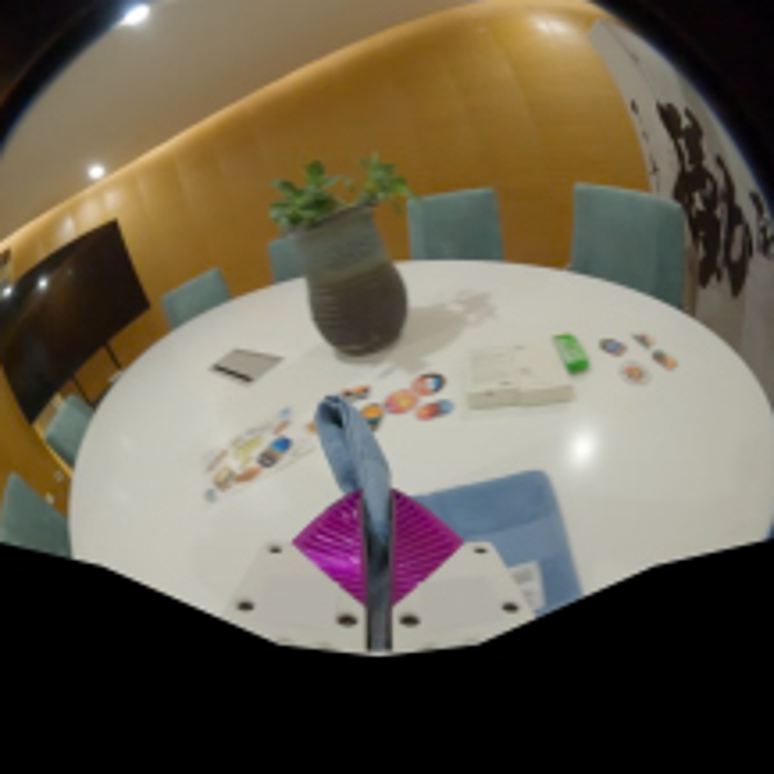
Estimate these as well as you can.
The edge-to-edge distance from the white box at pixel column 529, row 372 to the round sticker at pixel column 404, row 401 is 8.7 centimetres.
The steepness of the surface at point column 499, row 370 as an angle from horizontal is 1°.
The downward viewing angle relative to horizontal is 35°.
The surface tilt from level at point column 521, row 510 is 2°.
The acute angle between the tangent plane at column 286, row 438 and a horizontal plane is 1°.
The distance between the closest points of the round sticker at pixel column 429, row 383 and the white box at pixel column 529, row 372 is 4.9 centimetres.
